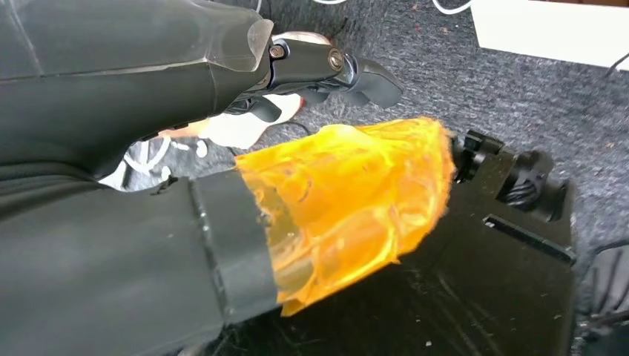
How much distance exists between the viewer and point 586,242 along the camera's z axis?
0.42 meters

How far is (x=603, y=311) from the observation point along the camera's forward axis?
0.40 metres

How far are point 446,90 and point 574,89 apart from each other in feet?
0.55

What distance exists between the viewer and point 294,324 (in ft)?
0.30

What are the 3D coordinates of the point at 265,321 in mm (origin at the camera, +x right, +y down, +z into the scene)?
(-14, 40, 91)

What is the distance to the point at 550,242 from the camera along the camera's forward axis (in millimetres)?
124

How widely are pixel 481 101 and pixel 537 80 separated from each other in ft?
0.25

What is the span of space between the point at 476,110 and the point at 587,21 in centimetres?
16.9

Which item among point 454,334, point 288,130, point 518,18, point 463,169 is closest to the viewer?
point 454,334

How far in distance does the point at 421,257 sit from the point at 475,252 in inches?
0.84

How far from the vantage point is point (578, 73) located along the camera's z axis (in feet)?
1.42

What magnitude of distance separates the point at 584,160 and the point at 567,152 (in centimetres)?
2.2

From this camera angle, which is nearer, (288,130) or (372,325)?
(372,325)

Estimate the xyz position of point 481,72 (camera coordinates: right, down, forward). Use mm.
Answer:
(259, -168, 495)

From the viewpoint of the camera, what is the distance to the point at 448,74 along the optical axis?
0.52 metres

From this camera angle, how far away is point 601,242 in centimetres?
41.6

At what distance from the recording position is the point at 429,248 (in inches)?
4.57

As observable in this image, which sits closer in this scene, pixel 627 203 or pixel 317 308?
pixel 317 308

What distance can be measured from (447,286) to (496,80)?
0.48 meters

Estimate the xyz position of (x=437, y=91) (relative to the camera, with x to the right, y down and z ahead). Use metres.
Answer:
(0.203, -0.147, 0.530)

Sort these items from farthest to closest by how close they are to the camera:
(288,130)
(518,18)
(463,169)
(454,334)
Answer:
(288,130)
(518,18)
(463,169)
(454,334)

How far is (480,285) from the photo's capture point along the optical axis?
104 millimetres

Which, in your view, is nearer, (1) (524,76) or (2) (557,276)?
(2) (557,276)
